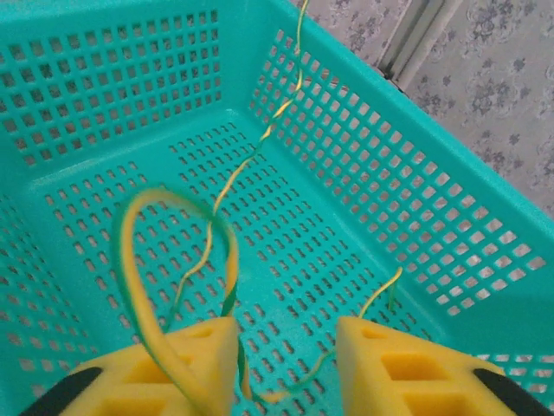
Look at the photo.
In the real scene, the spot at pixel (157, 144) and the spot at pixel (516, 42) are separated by 40.6 centimeters, point to point.
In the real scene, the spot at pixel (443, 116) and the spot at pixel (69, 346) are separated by 50.0 centimeters, point to point.
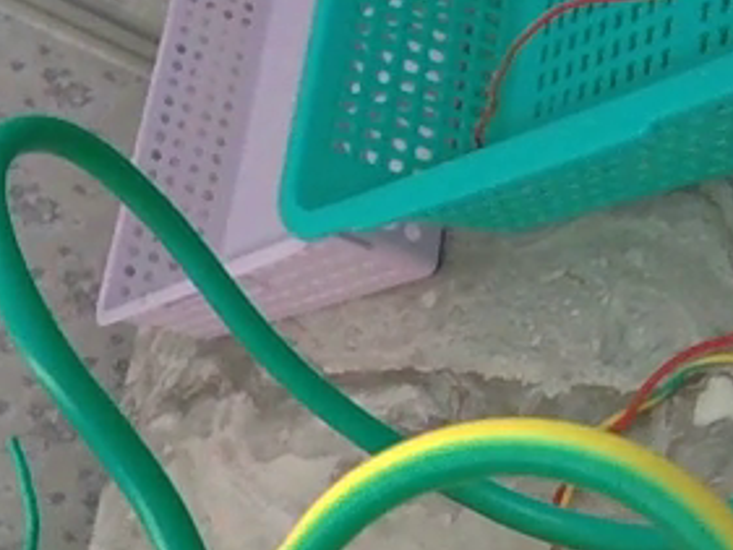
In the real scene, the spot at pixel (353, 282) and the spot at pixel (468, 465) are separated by 47.2 centimeters, point to point.
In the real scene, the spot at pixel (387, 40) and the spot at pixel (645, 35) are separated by 11.6 centimeters, point to point.
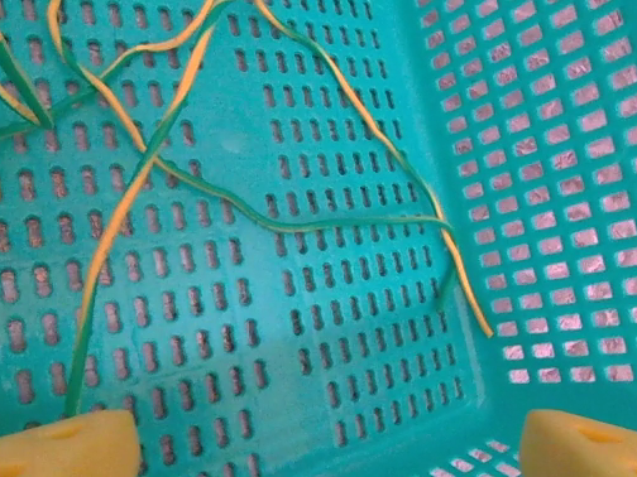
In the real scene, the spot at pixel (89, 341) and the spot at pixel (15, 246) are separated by 3.6 centimeters, point to point.
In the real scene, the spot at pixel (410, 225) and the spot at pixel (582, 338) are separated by 9.0 centimeters, point to point.
